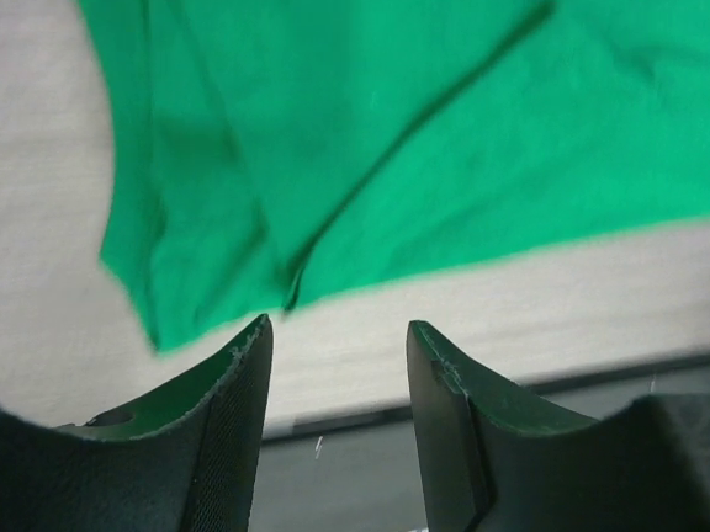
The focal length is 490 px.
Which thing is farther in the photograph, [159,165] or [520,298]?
[520,298]

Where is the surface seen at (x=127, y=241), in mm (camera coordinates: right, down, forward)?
(-99, -10, 209)

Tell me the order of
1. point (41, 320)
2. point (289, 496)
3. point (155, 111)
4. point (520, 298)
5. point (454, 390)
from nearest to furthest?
point (454, 390), point (155, 111), point (41, 320), point (520, 298), point (289, 496)

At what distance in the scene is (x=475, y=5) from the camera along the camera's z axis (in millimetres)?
195

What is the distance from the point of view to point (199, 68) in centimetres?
18.3

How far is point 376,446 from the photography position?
0.966 ft

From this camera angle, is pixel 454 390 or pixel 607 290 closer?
pixel 454 390

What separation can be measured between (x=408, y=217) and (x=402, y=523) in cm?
22.6

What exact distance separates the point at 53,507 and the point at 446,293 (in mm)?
226

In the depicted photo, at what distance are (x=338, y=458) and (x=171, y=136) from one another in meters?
0.206

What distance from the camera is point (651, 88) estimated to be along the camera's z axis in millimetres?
225

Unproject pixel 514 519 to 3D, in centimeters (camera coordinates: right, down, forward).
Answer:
(2.1, 3.3, 6.2)

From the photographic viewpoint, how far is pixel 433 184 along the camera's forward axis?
0.737 ft

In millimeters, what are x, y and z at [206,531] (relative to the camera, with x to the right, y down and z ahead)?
(-24, 43, 77)

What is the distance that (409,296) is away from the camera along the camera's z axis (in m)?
0.252

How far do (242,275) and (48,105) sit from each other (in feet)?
0.329

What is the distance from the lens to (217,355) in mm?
110

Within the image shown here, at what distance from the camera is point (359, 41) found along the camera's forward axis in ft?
0.623

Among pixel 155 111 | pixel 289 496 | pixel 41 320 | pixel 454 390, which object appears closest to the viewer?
pixel 454 390

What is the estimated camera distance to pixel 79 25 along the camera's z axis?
172 millimetres

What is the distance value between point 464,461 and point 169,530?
0.047m

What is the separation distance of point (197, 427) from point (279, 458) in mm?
228

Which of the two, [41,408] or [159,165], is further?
[41,408]
